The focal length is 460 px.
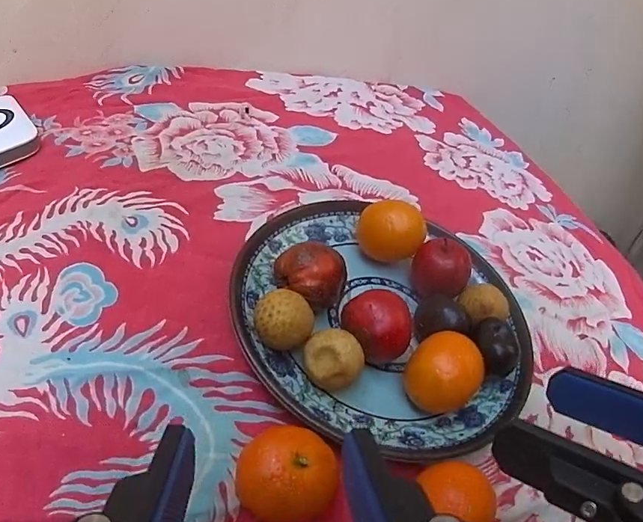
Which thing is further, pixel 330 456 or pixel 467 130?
pixel 467 130

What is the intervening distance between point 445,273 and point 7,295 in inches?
8.25

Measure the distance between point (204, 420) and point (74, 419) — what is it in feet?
0.168

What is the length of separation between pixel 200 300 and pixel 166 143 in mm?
142

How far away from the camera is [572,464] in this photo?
0.109m

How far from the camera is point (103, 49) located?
0.341 meters

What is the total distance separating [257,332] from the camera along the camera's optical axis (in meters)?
0.185

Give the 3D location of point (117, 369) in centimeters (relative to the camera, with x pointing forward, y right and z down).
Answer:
(16.7, -8.1, 4.2)

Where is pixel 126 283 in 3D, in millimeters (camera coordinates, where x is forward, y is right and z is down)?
(201, -91, 9)

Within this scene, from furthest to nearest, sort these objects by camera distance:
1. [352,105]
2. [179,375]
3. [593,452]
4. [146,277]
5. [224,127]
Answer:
[352,105], [224,127], [146,277], [179,375], [593,452]

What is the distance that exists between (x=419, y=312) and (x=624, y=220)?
3.150 feet

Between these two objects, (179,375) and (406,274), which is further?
(406,274)

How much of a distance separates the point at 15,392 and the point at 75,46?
31.6cm

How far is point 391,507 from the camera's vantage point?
83 mm

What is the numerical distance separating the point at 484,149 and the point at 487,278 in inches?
8.41

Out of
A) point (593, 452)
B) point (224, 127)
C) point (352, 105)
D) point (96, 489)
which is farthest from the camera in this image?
point (352, 105)

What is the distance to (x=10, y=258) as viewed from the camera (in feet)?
0.635

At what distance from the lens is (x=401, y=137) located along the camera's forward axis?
379mm

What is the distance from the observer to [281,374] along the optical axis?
174mm

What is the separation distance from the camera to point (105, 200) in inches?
9.36

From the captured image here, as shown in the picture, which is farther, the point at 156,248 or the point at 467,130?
the point at 467,130

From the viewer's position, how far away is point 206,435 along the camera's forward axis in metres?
0.157

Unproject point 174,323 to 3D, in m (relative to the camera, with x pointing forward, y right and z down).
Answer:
(0.191, -0.064, 0.027)
